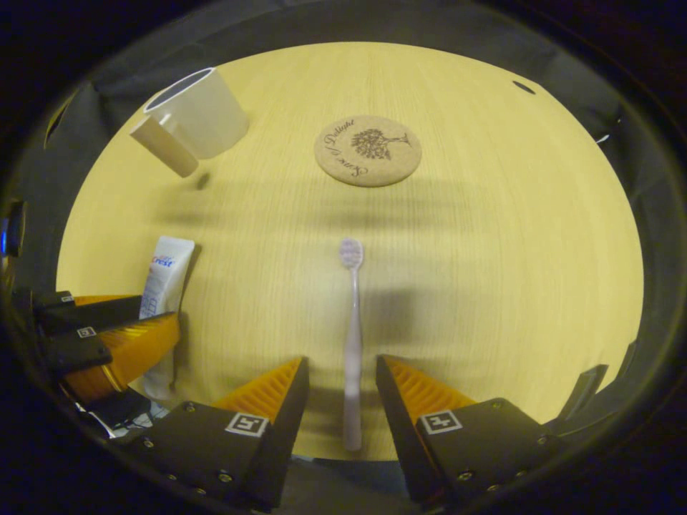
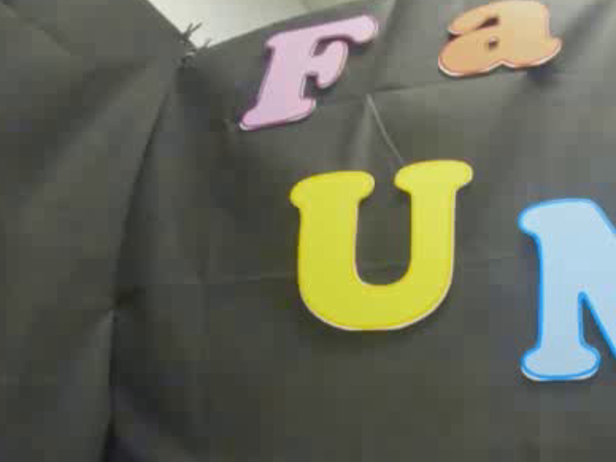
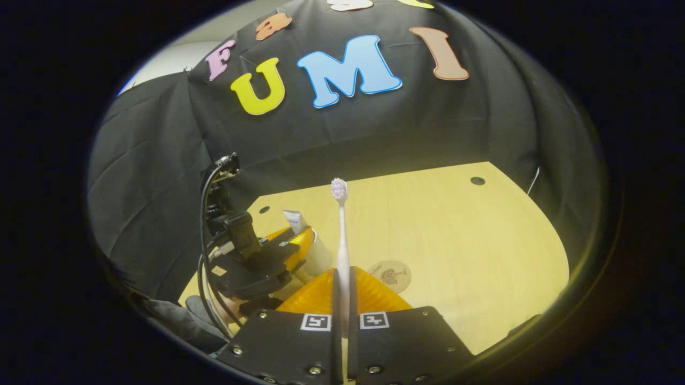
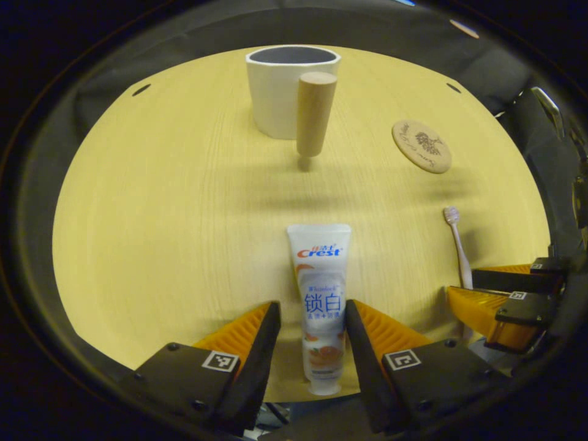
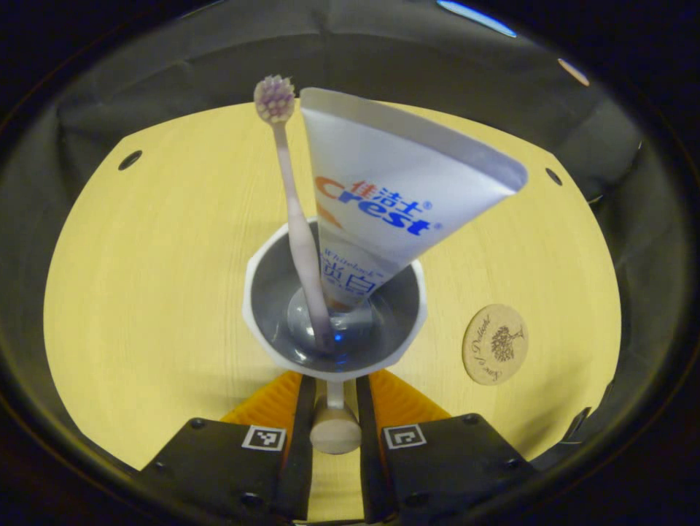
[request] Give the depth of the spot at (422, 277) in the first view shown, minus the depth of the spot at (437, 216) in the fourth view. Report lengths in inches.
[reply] -1.5 in
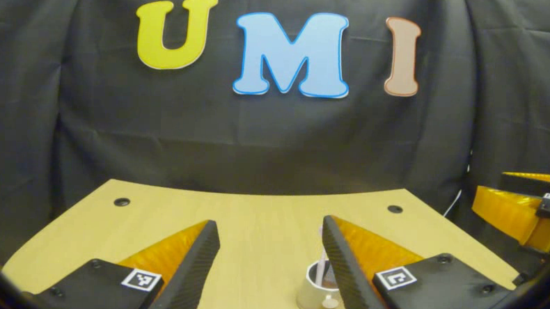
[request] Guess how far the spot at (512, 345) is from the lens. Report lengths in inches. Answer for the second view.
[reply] 28.5 in
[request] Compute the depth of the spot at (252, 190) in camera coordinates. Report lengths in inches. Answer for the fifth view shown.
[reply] 9.3 in
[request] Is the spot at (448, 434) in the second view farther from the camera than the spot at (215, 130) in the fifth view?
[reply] yep
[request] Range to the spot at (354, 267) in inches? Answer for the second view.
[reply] 35.4 in
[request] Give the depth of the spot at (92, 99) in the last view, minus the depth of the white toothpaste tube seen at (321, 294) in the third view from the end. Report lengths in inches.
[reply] 20.7 in
